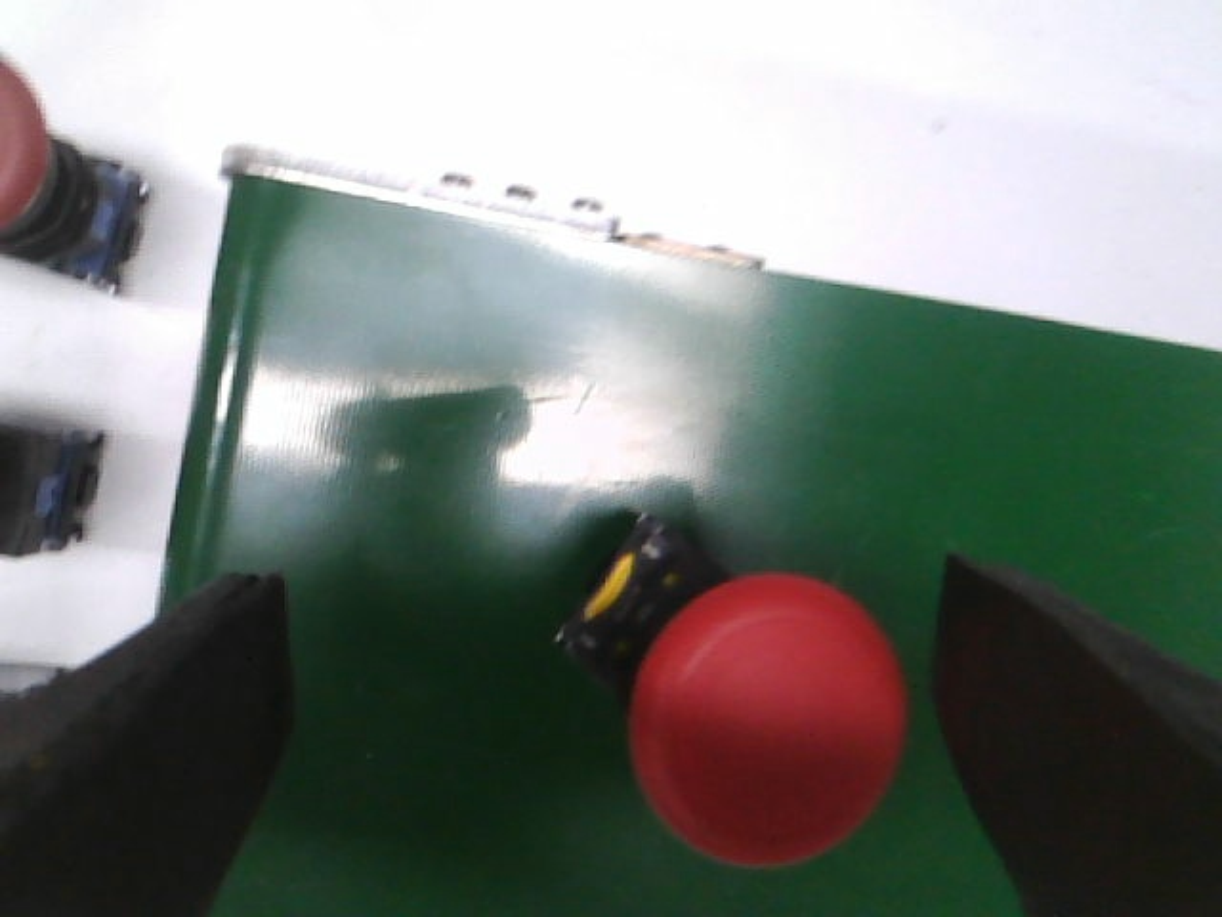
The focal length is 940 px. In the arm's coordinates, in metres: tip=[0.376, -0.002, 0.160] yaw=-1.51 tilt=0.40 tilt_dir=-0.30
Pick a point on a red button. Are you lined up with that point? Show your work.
Red button: pixel (770, 707)
Going straight down, the gripper lands at: (543, 582)
Gap right in the picture ≈ 0.026 m
Gap up in the picture ≈ -0.006 m
Picture right, in the arm's axes = (cos(yaw), sin(yaw)) = (cos(-1.51), sin(-1.51)) = (0.061, -0.998)
Picture up, in the arm's axes = (-sin(yaw), cos(yaw)) = (0.998, 0.061)
Move = gap right × picture right + gap up × picture up = 0.026 × (0.061, -0.998) + (-0.006) × (0.998, 0.061) = (-0.004, -0.026) m
New position = tip + move = (0.376, -0.002) + (-0.004, -0.026) = (0.372, -0.028) m
Distance to move = √((-0.004)² + (-0.026)²) = 0.026 m
Lined up (within 0.02 m)? 0.026 ≥ 0.02, so no
